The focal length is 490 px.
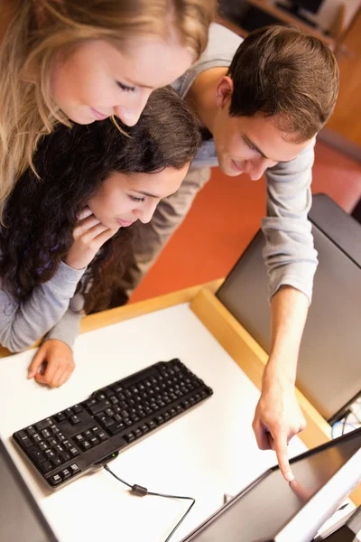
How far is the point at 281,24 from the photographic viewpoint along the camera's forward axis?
0.92m

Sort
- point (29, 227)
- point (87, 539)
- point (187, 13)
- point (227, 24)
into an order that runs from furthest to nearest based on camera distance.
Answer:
point (227, 24) > point (29, 227) > point (87, 539) > point (187, 13)

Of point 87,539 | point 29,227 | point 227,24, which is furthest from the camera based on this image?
point 227,24

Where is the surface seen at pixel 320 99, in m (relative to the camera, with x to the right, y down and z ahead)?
(0.24, -0.29, 0.83)

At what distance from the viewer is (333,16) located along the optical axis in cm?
433

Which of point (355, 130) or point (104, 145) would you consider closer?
point (104, 145)

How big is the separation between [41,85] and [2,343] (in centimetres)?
46

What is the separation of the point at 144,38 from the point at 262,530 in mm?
526

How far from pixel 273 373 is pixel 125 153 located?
0.47 meters

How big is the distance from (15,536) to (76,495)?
108mm

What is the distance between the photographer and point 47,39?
0.50 m

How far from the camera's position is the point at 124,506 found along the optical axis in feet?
2.35

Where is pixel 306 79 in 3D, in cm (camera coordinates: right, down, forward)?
(21, -32, 81)

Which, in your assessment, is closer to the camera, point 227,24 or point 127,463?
point 127,463

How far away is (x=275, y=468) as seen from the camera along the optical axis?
741 mm

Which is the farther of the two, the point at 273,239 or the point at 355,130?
the point at 355,130

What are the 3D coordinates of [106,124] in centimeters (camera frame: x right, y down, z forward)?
(-11, -21, 71)

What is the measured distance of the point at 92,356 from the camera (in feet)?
3.04

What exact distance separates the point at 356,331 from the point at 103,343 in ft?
1.62

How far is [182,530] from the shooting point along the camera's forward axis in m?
0.72

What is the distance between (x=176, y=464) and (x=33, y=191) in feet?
1.65

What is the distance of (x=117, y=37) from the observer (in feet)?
1.56

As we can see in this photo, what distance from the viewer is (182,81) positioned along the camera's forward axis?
1059 millimetres
